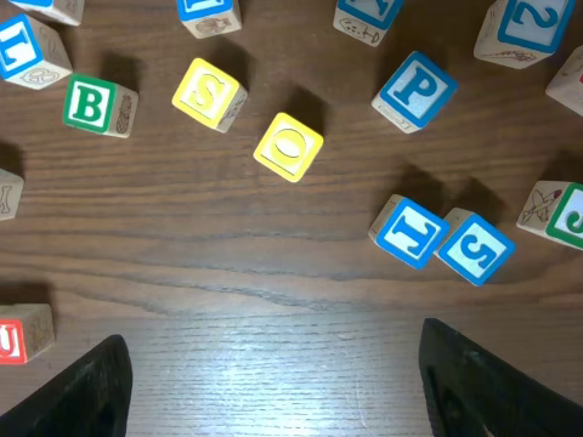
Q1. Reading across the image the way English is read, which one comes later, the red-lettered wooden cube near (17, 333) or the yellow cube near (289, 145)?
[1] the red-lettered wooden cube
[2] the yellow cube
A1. [2] the yellow cube

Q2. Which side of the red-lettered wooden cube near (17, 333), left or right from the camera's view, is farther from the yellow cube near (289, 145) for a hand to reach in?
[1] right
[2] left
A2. [2] left

